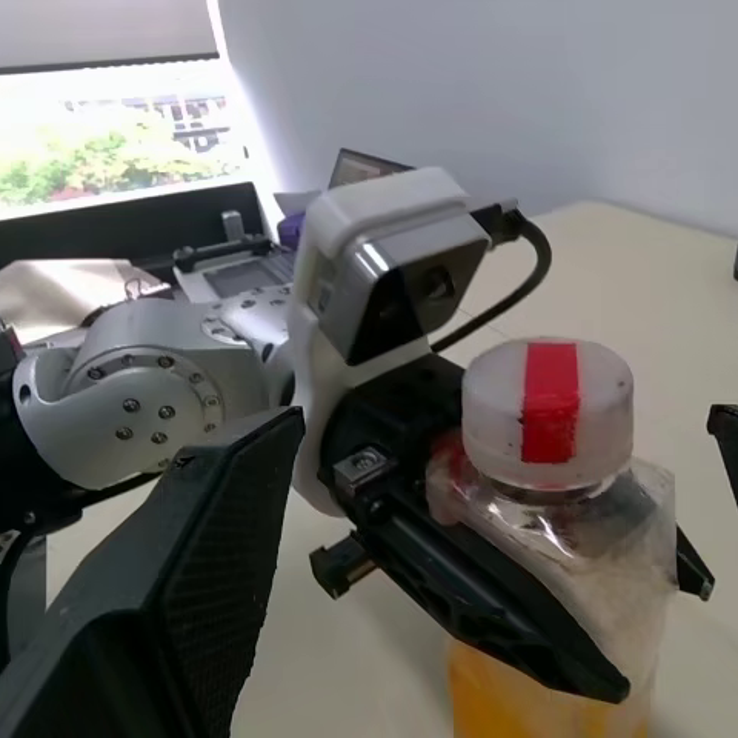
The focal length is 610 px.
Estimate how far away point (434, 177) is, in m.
0.159
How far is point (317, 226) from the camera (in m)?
0.146
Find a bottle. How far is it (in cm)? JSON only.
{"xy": [537, 469], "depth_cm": 12.0}
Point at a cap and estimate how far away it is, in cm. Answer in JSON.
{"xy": [548, 423], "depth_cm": 11.5}
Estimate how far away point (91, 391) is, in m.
0.205
